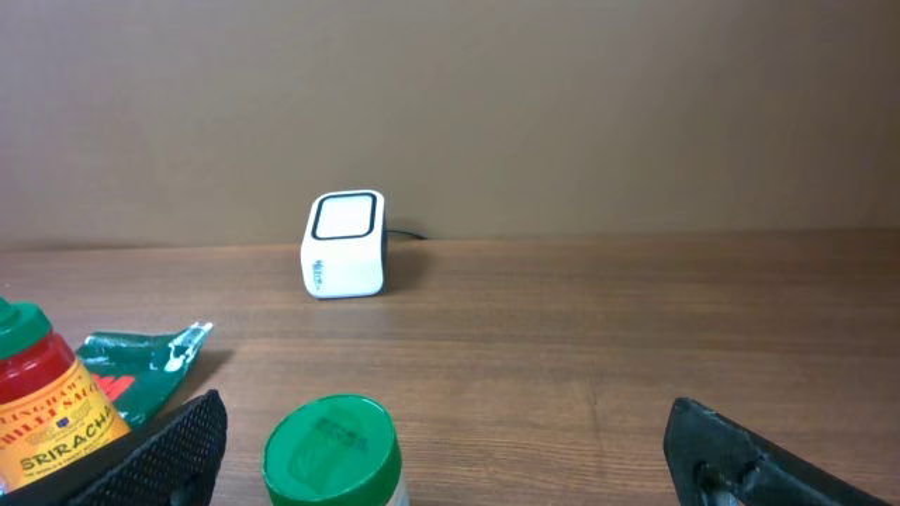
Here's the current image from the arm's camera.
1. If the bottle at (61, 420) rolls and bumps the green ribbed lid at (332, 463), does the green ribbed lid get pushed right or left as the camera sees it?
Right.
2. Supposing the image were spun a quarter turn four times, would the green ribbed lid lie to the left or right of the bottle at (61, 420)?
Right.
